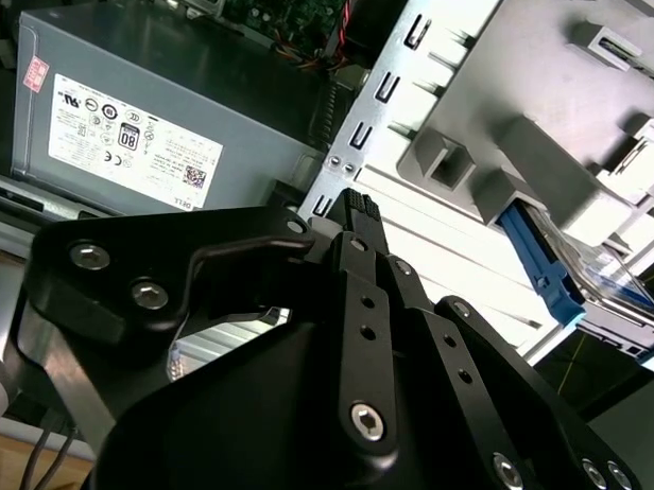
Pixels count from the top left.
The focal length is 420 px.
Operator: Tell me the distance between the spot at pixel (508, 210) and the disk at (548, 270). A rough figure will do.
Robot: 0.08 m
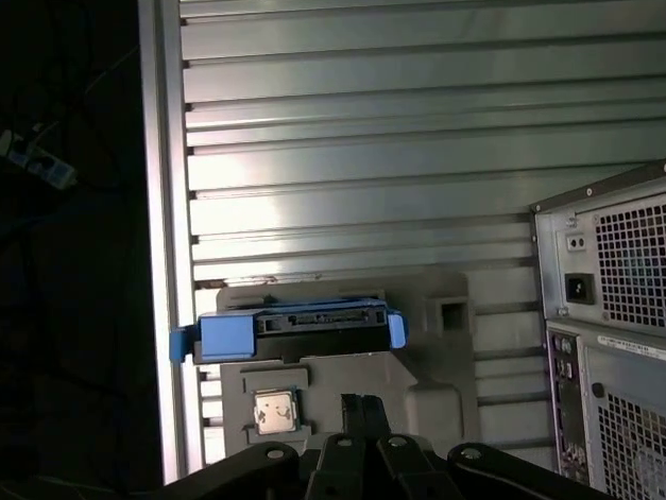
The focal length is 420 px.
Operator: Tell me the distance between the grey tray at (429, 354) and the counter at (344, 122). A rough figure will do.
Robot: 0.22 m
